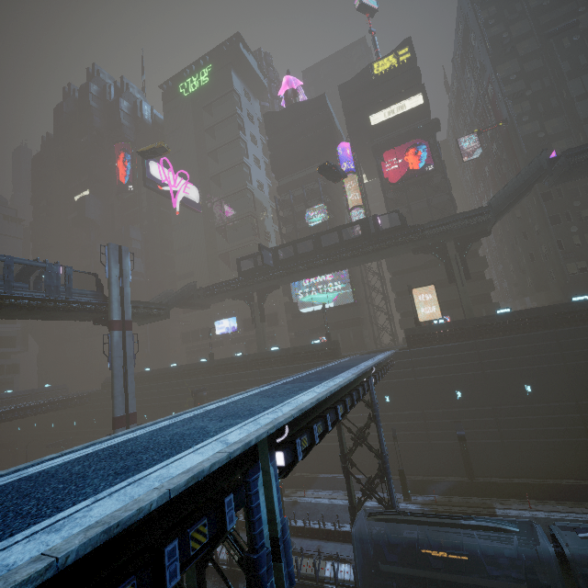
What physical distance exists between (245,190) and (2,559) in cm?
6317

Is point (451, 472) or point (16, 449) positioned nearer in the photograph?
point (451, 472)

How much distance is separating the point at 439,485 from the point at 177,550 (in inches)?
1163

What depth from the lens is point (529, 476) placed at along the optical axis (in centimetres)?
2514

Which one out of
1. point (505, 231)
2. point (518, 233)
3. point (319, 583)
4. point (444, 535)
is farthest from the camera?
point (505, 231)

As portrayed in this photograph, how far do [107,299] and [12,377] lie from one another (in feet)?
225

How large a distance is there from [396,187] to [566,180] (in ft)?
63.8

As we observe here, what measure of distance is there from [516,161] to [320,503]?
1814 inches

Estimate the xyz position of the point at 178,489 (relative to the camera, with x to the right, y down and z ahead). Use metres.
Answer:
(-1.52, 2.58, 3.88)

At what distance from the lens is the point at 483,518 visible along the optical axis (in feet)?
42.7

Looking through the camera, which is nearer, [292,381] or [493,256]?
[292,381]

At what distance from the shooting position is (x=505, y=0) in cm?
4016

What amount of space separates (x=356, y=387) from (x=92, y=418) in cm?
5253

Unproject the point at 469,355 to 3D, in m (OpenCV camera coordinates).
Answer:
(16.53, 5.77, 27.77)

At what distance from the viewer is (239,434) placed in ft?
20.0

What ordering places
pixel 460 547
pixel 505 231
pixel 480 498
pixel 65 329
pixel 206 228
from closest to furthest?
pixel 460 547
pixel 480 498
pixel 505 231
pixel 206 228
pixel 65 329

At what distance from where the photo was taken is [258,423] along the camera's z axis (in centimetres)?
681

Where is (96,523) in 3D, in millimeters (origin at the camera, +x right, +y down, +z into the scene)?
(-2112, 2456, 3150)

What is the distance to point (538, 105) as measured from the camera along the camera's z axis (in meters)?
37.3

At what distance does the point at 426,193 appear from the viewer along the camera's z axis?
130 ft

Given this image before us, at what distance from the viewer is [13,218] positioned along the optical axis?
7969cm

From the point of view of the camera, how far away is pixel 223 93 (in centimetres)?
6562

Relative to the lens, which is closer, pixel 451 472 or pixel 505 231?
pixel 451 472
